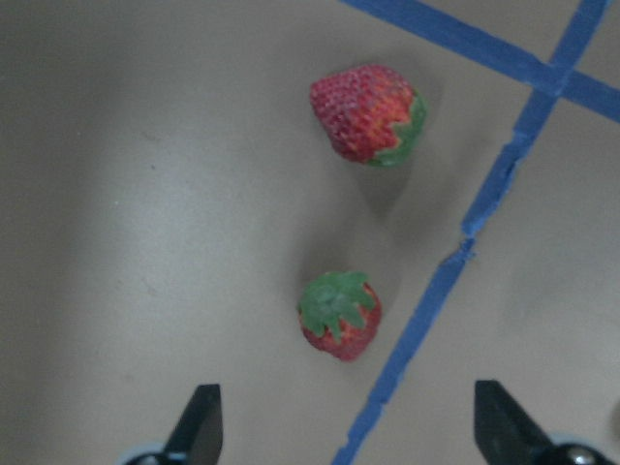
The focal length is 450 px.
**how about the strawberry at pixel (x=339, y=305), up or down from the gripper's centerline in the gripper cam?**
The gripper should go up.

